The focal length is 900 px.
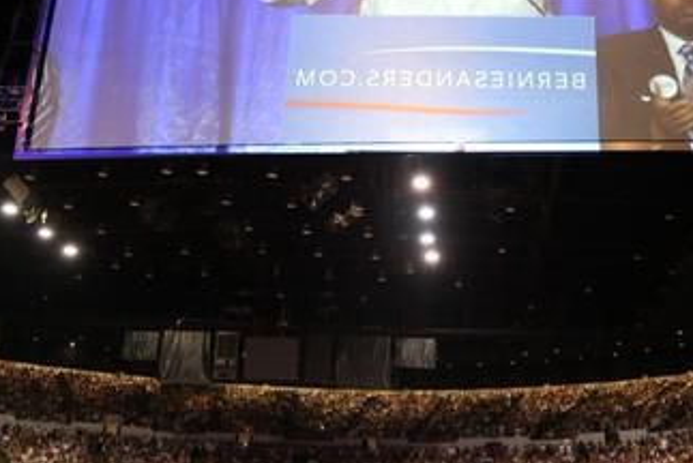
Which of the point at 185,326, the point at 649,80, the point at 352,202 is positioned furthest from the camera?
the point at 185,326

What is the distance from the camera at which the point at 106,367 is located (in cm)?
3991

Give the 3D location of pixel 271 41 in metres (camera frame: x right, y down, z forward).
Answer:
(-0.72, -1.85, 8.85)

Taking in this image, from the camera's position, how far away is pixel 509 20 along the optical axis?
8.49 metres

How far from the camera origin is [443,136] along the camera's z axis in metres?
8.18

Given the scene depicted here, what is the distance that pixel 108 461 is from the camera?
129ft

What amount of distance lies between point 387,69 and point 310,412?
121ft

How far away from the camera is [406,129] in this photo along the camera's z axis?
824 cm

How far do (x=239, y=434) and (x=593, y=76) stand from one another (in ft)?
122

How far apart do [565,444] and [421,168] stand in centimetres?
2814

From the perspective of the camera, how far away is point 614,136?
8115 mm

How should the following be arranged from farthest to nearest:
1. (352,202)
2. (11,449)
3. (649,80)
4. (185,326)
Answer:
(11,449)
(185,326)
(352,202)
(649,80)

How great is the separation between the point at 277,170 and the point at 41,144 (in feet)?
20.2

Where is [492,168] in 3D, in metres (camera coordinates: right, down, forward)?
(2.49, -1.08, 15.24)

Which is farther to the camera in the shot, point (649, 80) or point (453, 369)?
point (453, 369)

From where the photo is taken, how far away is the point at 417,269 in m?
24.4

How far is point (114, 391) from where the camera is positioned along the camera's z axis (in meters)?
42.9

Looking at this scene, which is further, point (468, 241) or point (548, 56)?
point (468, 241)

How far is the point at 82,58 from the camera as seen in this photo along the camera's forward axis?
9.19m

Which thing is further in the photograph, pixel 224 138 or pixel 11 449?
pixel 11 449

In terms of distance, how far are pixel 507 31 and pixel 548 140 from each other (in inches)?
45.8

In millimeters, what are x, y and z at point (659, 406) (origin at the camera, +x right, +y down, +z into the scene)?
(12886, 7200, 36431)

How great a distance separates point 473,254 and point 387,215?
13.0ft
